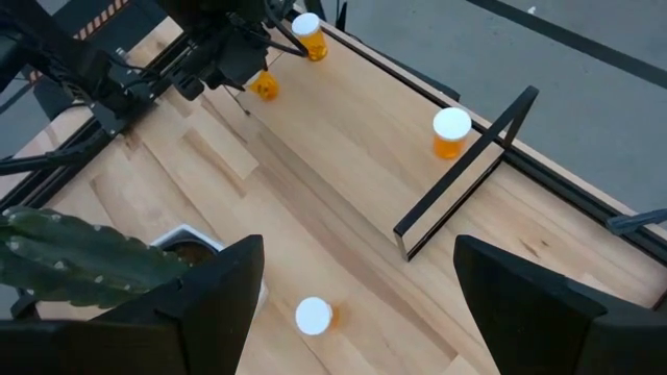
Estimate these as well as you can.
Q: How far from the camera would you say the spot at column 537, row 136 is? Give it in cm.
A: 135.7 cm
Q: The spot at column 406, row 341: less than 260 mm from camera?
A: No
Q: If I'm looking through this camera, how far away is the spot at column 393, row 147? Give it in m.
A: 0.499 m
